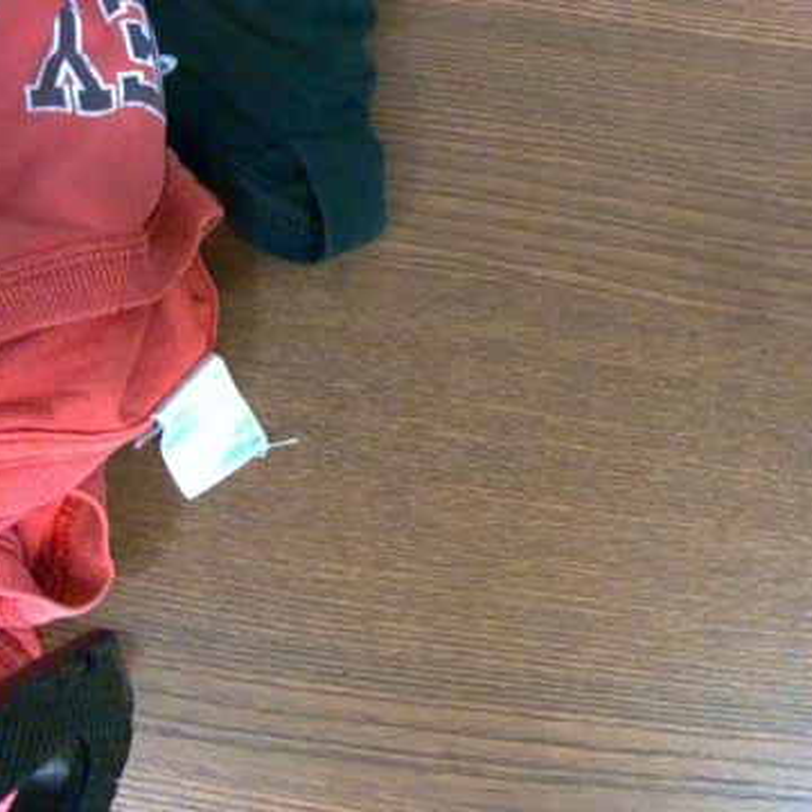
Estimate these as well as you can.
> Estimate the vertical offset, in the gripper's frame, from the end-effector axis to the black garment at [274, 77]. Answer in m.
up: 0.064 m
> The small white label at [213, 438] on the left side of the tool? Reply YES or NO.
YES
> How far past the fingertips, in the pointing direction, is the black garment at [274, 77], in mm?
187 mm
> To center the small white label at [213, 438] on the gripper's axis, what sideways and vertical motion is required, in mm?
left: 90 mm and down: 43 mm
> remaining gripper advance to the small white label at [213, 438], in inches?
5.6 in
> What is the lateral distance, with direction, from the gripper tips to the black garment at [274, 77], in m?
left: 0.069 m
